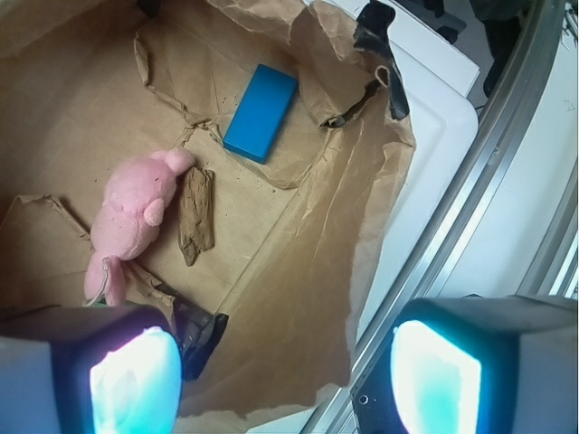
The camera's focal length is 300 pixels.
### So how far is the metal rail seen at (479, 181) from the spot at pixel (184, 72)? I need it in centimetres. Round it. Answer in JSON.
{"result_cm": 23}

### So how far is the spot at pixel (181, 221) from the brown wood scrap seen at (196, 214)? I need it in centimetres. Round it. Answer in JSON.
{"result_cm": 1}

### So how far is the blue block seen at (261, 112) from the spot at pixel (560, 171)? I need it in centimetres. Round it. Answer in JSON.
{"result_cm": 27}

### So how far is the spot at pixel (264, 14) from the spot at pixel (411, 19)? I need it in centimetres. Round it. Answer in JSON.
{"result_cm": 18}

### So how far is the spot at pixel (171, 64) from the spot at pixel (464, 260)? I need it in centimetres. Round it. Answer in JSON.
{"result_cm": 26}

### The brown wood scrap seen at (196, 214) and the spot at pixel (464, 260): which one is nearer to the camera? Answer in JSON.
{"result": "brown wood scrap seen at (196, 214)"}

